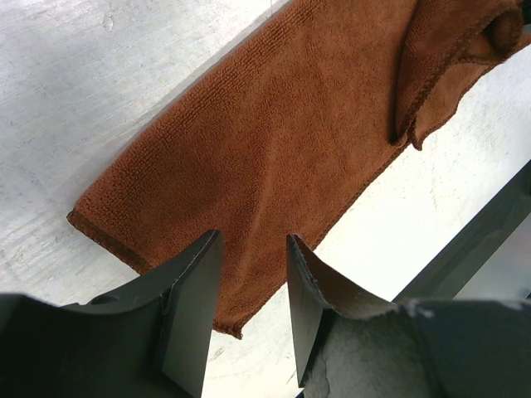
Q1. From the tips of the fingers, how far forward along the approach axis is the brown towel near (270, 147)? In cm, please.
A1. 5.8 cm.

